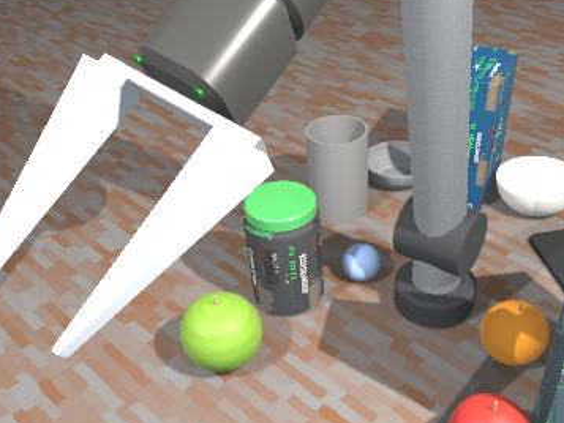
Operator: Give an estimate of the distance between pixel [48, 172] and the mug near [338, 166].
A. 52.6 centimeters
B. 24.9 centimeters
Robot: A
Operator: So how far away from us is pixel [560, 341] in this picture?
A. 100.8 centimeters
B. 47.6 centimeters
Robot: B
Operator: Is it the case that pixel [449, 21] is closer to the camera than pixel [264, 278]?
A. Yes
B. No
Robot: A
Operator: Compare pixel [48, 172] with pixel [408, 275]: which one is closer to the camera?
A. pixel [408, 275]
B. pixel [48, 172]
Robot: B
Operator: Less than 36 centimeters between the lens and the mug near [338, 166]?
A. Yes
B. No
Robot: B
Operator: Could you figure out which of pixel [465, 411] and the ball near [360, 262] is farther away?
A. the ball near [360, 262]
B. pixel [465, 411]
Robot: A
Operator: Estimate how far from the lens pixel [563, 272] is.
A. 31.6 centimeters
B. 71.1 centimeters
C. 47.4 centimeters
D. 106.7 centimeters
Robot: B
Operator: Any idea how far pixel [560, 341] is from the ball near [360, 262]?
A. 55.7 centimeters
B. 27.0 centimeters
C. 114.6 centimeters
Robot: B
